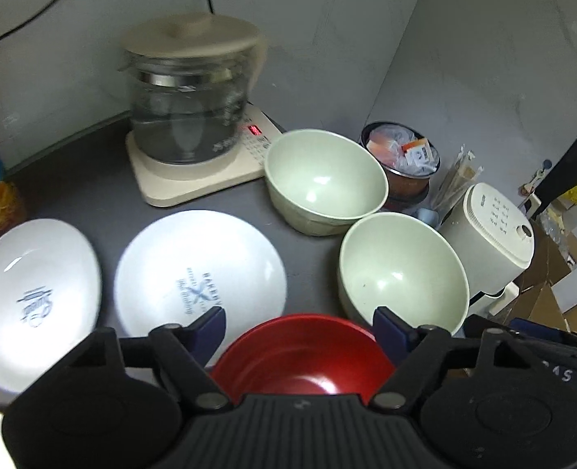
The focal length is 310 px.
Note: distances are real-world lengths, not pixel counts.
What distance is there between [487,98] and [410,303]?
2.205ft

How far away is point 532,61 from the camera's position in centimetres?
48.5

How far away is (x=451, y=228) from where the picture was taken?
548 mm

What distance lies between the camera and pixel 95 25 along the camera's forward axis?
25.6cm

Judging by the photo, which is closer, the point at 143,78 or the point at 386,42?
the point at 143,78

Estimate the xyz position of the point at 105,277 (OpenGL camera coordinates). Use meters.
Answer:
(-0.205, -0.047, -0.296)

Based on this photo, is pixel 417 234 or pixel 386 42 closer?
pixel 417 234

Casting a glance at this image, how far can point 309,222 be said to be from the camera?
32.7 centimetres

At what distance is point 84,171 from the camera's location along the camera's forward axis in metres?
0.370

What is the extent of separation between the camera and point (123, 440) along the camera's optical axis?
42 millimetres

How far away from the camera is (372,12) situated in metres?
0.574

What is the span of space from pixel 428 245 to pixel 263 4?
45.3cm

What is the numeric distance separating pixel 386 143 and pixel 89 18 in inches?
28.33

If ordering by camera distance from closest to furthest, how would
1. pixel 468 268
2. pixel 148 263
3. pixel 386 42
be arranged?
pixel 148 263, pixel 468 268, pixel 386 42

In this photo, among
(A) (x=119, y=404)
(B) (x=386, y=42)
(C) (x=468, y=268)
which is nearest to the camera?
(A) (x=119, y=404)

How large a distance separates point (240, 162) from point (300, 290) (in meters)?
0.187

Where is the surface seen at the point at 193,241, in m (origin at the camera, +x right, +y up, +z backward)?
(-0.104, -0.007, -0.327)

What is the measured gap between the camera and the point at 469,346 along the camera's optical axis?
0.261ft

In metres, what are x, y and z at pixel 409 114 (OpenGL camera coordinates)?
(0.377, 0.380, -0.858)

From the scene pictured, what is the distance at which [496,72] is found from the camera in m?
0.583

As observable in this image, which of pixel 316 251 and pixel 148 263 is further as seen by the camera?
pixel 316 251

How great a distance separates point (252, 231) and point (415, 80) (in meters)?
0.769

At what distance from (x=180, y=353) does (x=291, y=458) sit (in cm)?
4.8
